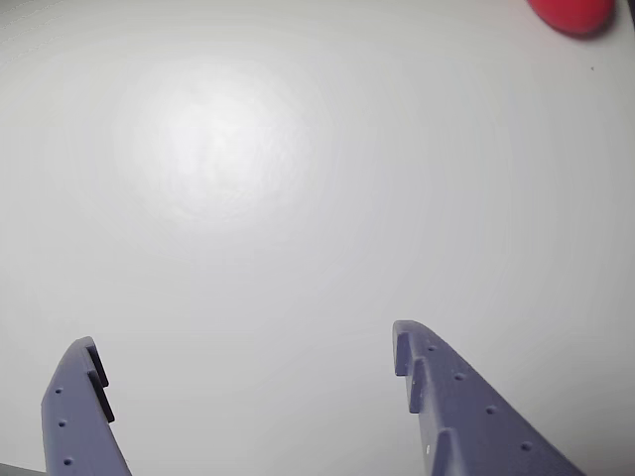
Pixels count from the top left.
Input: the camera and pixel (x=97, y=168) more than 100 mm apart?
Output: Yes.
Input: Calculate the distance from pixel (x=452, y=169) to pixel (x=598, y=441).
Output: 196 mm.
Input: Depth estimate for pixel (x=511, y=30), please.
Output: 307 mm.
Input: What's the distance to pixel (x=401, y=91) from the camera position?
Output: 302 mm.
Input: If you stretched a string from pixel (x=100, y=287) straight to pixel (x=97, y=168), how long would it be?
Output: 72 mm.
